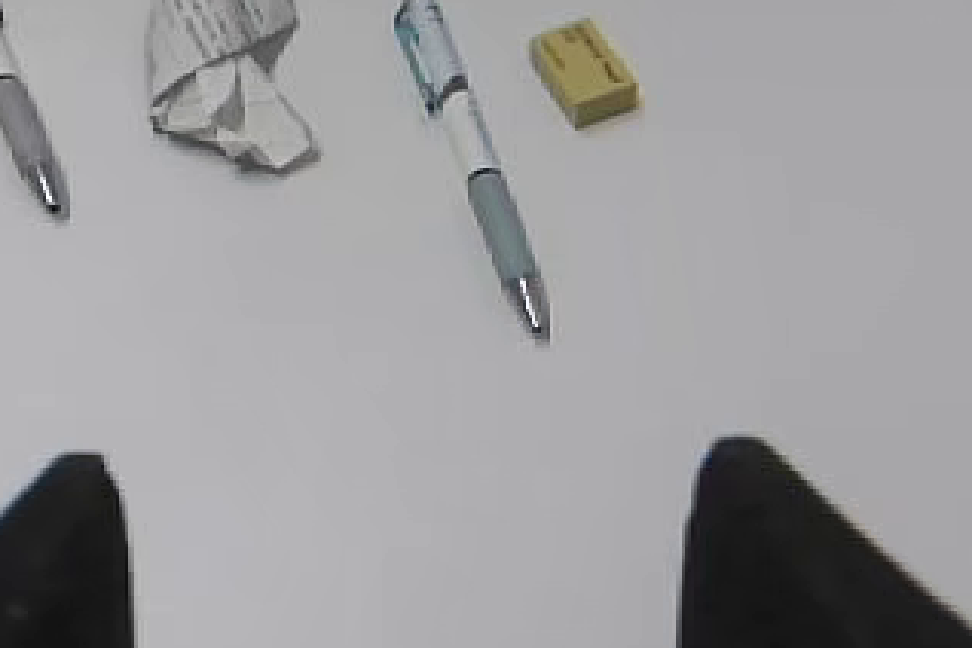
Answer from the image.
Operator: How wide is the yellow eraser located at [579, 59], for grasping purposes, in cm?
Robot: approx. 2.4 cm
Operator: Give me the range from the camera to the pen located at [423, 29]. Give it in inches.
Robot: approx. 18.4 in
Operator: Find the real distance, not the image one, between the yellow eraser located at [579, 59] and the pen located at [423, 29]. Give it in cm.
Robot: approx. 5.1 cm
